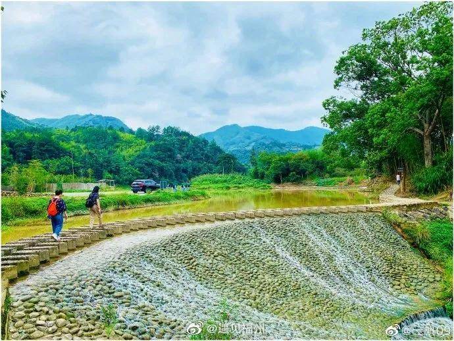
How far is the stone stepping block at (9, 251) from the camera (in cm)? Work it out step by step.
Edge pixels: (1, 249), (16, 249)
True span ≈ 30.5 cm
Span in the image = 16 - 1 = 15 px
Focal length ≈ 350 px
Distance from the camera = focal length * true span / span in the image = 350 * 30.5 / 15 = 711.7 cm
